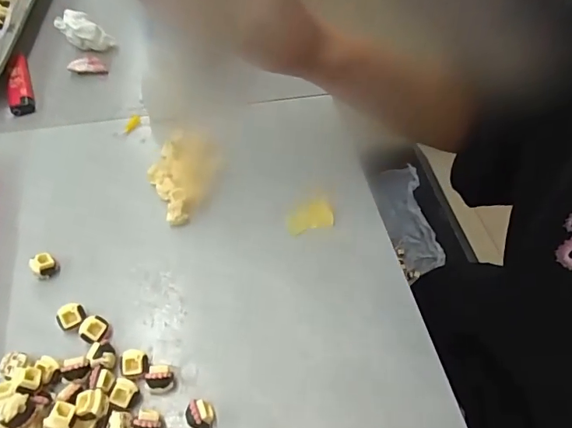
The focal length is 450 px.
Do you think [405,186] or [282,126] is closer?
[282,126]

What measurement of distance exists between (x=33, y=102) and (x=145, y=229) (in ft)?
0.573

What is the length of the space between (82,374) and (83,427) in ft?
0.100

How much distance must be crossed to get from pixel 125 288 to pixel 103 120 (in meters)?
0.171

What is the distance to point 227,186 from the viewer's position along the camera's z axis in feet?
1.152

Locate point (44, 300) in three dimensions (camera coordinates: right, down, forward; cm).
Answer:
(-16.1, 5.8, 29.3)

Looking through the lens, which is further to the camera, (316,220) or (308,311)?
(316,220)

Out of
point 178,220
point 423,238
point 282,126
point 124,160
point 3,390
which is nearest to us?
point 3,390

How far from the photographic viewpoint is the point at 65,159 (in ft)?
1.189

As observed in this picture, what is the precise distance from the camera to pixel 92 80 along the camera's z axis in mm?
419

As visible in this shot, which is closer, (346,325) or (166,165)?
(346,325)

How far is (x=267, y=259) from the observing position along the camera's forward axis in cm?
32.4

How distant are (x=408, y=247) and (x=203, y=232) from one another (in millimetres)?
810

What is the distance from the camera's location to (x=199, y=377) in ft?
0.895

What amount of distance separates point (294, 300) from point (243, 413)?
7.8cm

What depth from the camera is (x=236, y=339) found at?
0.287 metres

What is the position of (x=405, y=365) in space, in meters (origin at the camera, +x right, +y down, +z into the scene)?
(0.074, 0.094, 0.285)

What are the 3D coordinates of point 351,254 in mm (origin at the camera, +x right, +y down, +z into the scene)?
(47, 29, 328)

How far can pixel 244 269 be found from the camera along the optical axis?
31.9 centimetres

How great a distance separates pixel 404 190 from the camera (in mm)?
1096

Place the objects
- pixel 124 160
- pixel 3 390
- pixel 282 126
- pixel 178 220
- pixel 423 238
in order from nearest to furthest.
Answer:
pixel 3 390
pixel 178 220
pixel 124 160
pixel 282 126
pixel 423 238

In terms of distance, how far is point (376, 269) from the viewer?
32.0 cm

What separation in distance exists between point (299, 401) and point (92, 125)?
0.285 meters
